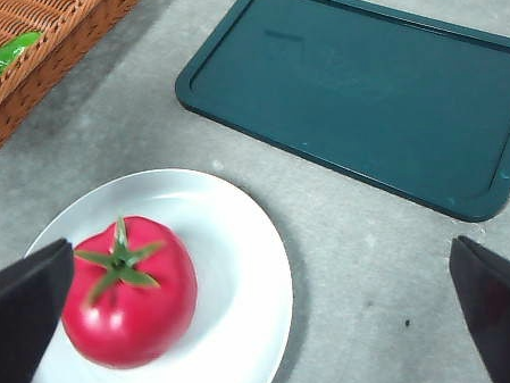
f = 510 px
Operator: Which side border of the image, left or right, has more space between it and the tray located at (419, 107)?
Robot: left
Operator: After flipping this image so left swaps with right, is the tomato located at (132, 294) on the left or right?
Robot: right
